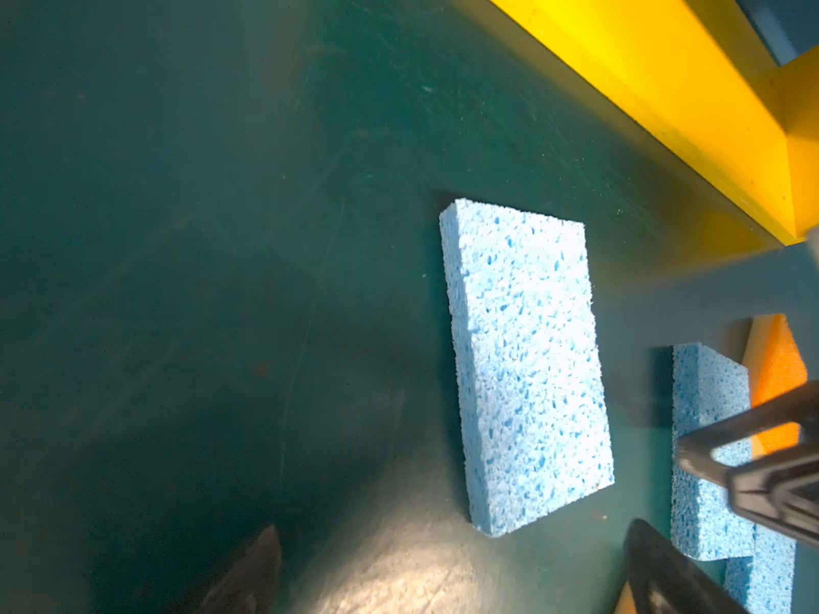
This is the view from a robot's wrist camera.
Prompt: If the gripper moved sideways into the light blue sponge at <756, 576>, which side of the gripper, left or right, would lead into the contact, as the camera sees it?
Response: Right.

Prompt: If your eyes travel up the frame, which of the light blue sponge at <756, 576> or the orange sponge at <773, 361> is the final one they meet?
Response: The orange sponge.

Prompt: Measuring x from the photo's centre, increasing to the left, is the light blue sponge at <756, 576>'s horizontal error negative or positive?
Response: Negative.

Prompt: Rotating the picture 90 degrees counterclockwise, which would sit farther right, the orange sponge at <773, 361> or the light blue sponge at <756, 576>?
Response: The light blue sponge.

